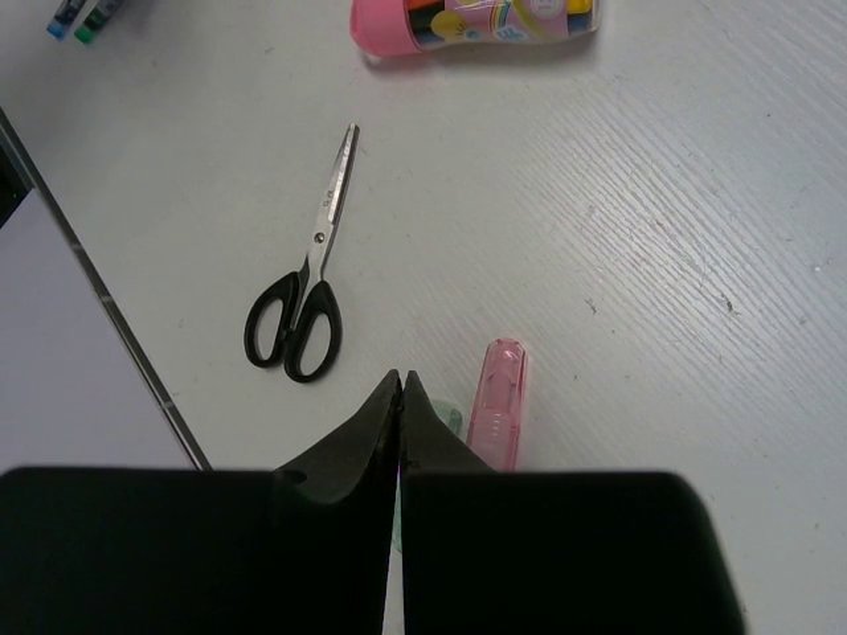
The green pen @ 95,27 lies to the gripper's left.
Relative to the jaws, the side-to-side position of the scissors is 2.5 inches to the left.
